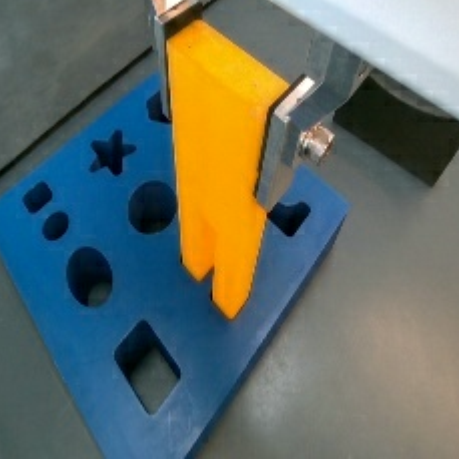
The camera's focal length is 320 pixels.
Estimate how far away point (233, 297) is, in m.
0.204
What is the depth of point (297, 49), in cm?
44.4
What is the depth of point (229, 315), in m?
0.221
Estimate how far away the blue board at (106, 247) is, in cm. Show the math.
Real size ≈ 23.9 cm
Endpoints: (14, 187), (261, 348)
Size in pixels = √((261 − 14)² + (348 − 187)²) = 295 px
Distance from the camera = focal length × real size ÷ size in pixels = 320 × 23.9 ÷ 295 = 25.9 cm
